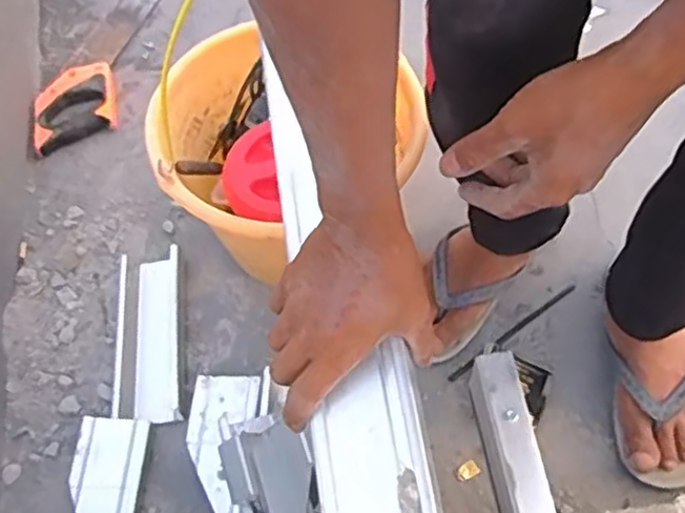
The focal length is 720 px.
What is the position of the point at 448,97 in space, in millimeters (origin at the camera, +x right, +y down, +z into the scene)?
(83, -125, 567)

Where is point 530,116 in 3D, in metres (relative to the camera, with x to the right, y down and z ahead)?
(0.110, -0.082, 0.424)

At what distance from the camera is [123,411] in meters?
0.81

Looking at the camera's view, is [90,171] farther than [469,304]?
Yes

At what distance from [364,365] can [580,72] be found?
9.60 inches

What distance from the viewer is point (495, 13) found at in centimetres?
44.6

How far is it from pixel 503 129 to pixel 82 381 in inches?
24.86

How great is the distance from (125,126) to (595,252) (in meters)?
0.69

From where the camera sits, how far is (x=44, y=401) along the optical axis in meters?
0.86

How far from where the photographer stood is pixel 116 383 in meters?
0.83

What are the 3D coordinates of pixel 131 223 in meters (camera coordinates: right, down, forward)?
(-0.288, -0.045, 0.984)

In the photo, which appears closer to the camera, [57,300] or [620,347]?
[620,347]

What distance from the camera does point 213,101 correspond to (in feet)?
2.91

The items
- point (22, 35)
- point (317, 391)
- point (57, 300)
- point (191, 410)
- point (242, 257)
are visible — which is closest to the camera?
point (317, 391)

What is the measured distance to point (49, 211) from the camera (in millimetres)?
1003

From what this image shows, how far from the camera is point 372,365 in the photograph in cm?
51.4

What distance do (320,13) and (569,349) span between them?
609mm

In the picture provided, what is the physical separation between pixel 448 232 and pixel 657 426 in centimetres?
32.2

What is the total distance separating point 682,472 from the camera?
2.458ft

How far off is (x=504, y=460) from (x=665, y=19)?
375 millimetres

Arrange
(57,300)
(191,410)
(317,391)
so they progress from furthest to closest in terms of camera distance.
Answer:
(57,300) > (191,410) > (317,391)

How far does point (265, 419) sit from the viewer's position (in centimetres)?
78.8

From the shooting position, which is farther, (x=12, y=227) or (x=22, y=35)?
(x=22, y=35)
